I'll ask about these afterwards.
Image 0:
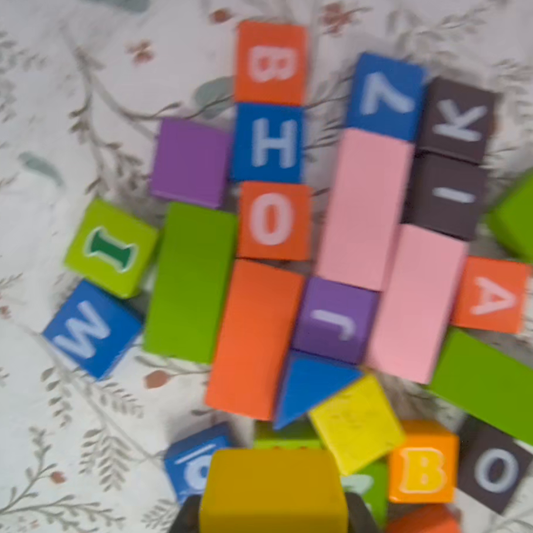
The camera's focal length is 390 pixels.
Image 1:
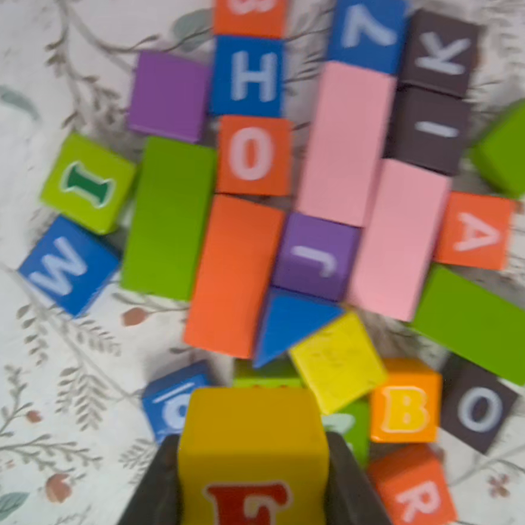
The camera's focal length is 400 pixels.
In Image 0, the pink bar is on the right.
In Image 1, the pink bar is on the right.
